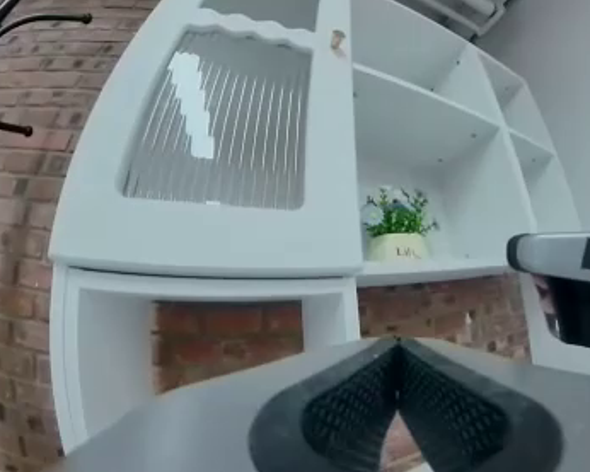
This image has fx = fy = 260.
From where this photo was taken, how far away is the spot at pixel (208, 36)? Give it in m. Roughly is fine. Relative to the camera, the spot at pixel (208, 36) sits at a depth of 0.31 meters.
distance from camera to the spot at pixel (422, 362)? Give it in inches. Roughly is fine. The spot at pixel (422, 362) sits 3 inches from the camera.
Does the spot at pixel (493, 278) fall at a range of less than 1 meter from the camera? Yes.
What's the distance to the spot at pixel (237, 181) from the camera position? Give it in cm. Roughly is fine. The spot at pixel (237, 181) lies at roughly 27 centimeters from the camera.
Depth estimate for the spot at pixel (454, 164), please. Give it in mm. The spot at pixel (454, 164) has a depth from the camera of 573 millimeters.
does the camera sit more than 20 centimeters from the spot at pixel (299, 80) Yes.
